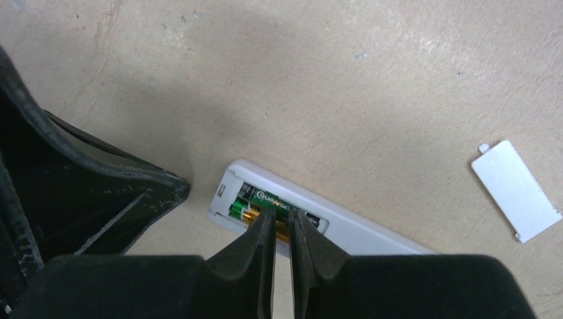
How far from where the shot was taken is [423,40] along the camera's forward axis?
0.15 metres

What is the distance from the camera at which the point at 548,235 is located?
6.77 inches

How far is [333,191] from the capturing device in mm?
170

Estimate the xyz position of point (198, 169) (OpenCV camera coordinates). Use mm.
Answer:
(-52, 4, 170)

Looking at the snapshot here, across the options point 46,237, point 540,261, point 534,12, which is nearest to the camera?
point 46,237

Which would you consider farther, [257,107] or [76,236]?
[257,107]

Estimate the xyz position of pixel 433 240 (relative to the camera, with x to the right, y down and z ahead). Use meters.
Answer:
(0.089, 0.047, 0.174)

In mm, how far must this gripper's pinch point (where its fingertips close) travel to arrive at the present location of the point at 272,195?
11

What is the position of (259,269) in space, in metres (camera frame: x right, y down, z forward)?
(-0.008, 0.031, 0.083)

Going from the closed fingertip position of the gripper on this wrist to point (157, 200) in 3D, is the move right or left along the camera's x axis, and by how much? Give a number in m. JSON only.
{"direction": "left", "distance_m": 0.062}

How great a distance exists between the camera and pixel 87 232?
107 mm

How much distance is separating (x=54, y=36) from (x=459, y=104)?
227mm

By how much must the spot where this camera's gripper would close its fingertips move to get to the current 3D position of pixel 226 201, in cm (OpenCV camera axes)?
(-3.0, -0.6, 0.4)

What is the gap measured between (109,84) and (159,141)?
0.138 feet

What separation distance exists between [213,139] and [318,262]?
0.11 meters

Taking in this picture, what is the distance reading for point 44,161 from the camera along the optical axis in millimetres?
78

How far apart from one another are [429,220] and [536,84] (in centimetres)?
9.4

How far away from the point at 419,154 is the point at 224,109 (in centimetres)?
11.4

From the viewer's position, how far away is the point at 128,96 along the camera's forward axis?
163 millimetres

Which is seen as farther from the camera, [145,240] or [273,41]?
[145,240]

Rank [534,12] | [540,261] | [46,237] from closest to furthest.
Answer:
1. [46,237]
2. [534,12]
3. [540,261]

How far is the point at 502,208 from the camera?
6.53 inches

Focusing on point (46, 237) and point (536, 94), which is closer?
point (46, 237)

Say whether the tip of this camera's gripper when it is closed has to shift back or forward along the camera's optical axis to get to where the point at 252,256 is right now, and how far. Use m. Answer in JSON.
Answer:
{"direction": "back", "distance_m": 0.063}

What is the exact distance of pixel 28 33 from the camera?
157 mm

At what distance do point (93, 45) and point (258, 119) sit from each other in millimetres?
100

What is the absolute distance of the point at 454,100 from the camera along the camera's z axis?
159 mm
